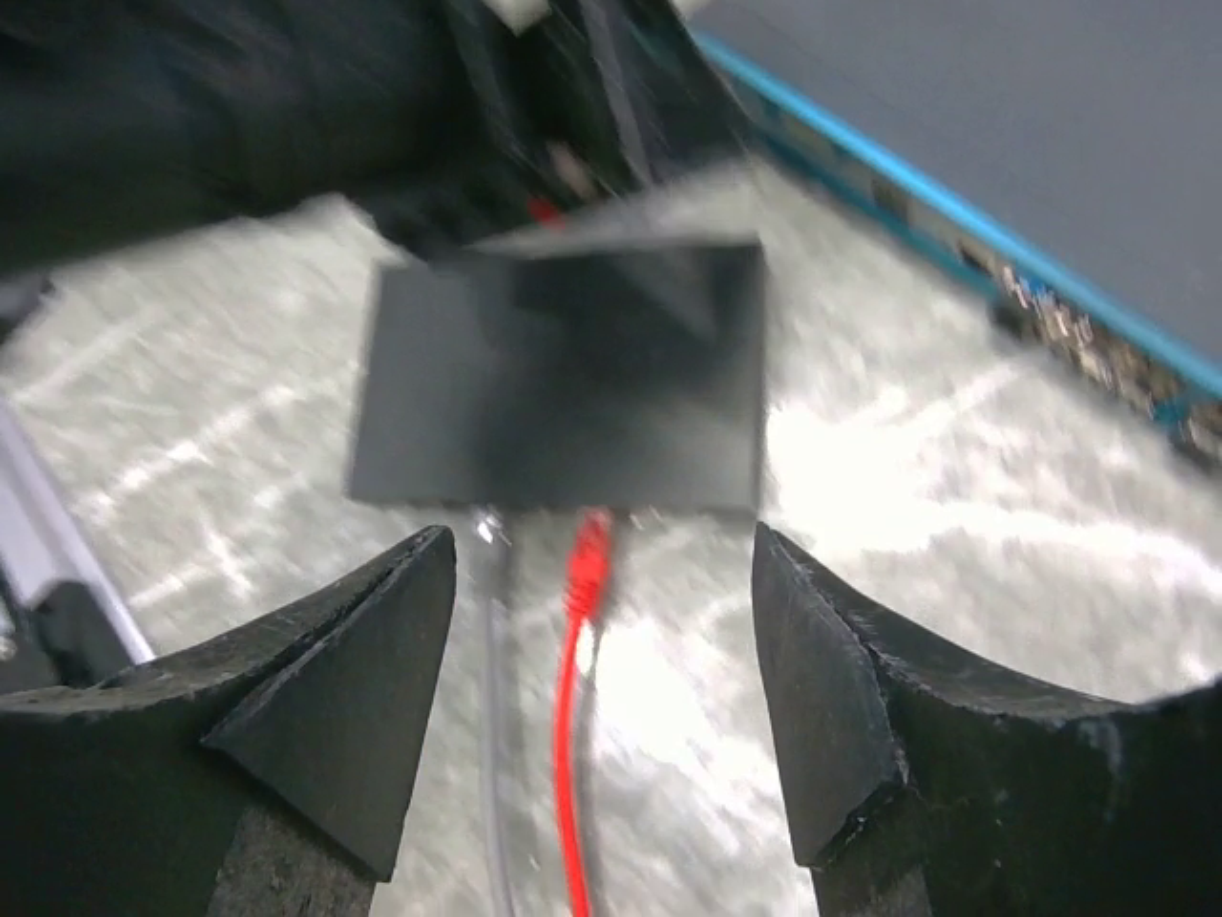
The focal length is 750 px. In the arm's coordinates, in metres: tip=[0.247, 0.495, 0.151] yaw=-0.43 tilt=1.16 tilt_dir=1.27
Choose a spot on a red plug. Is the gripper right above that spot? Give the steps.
Red plug: at (589, 558)
Spot straight below the gripper: (720, 598)
Gap right in the picture ≈ -0.048 m
Gap up in the picture ≈ 0.015 m
Picture right, in the arm's axes = (cos(yaw), sin(yaw)) = (cos(-0.43), sin(-0.43)) = (0.909, -0.417)
Picture up, in the arm's axes = (-sin(yaw), cos(yaw)) = (0.417, 0.909)
Move = gap right × picture right + gap up × picture up = -0.048 × (0.909, -0.417) + 0.015 × (0.417, 0.909) = (-0.037, 0.034) m
Goal = tip + move = (0.247, 0.495) + (-0.037, 0.034) = (0.210, 0.529) m
Length of the move = √((-0.037)² + 0.034²) = 0.050 m
Lined up (within 0.02 m)? 0.050 ≥ 0.02, so no
